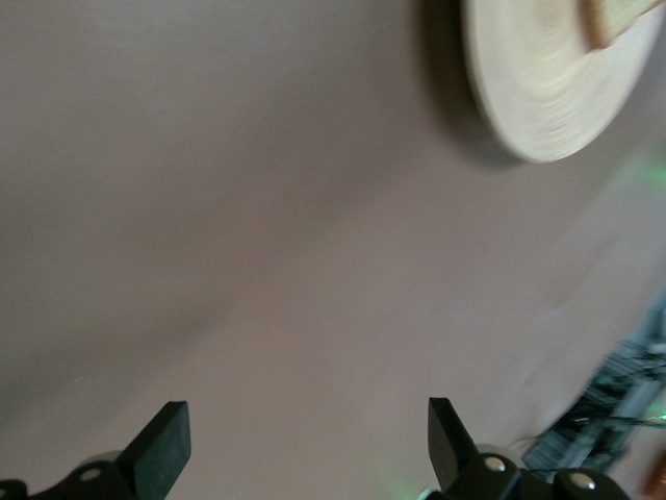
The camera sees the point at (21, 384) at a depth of 23.3 cm.
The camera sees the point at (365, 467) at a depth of 46.2 cm.
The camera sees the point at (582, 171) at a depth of 54.4 cm.
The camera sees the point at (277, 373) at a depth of 34.3 cm.
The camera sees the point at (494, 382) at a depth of 58.4 cm.
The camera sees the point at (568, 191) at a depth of 53.8 cm.
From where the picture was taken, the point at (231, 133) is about 25.9 cm away.
